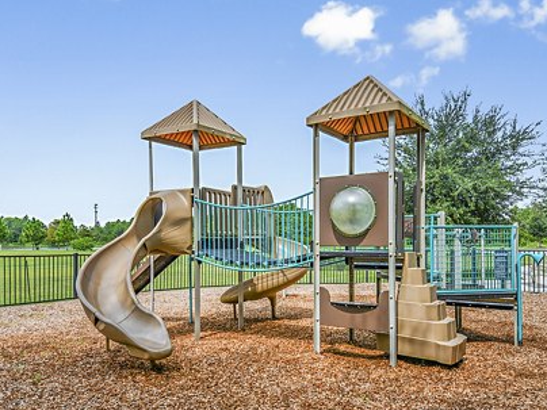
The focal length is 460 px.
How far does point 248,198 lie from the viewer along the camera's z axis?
8994mm

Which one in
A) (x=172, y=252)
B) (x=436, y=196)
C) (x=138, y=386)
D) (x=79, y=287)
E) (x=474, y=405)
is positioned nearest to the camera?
(x=474, y=405)

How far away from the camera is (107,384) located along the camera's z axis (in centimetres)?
540

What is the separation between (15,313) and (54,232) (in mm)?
64269

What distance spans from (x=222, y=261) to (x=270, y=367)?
7.81ft

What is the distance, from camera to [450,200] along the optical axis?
21313mm

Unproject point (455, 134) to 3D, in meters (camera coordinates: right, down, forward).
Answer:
(9.82, -3.78, 24.55)

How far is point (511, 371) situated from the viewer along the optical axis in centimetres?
563

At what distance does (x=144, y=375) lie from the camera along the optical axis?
5741mm

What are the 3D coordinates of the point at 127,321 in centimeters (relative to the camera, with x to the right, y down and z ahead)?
(-199, 160, 635)

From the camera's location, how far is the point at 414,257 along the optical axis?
6.36 m

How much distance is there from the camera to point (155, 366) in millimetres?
6091

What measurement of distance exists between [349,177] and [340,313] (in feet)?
6.44

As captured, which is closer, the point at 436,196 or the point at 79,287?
the point at 79,287

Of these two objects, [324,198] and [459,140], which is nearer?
[324,198]

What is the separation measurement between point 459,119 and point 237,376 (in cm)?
2321

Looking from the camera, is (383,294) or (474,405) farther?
(383,294)

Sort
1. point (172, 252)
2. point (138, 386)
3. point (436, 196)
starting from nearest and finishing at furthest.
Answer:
point (138, 386)
point (172, 252)
point (436, 196)

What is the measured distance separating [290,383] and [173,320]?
5340 millimetres

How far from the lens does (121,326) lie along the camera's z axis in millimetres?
6149

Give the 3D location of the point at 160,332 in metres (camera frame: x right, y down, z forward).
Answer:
(-1.50, 1.70, 6.14)

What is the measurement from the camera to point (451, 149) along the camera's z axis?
926 inches

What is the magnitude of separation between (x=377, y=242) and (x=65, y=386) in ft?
13.9
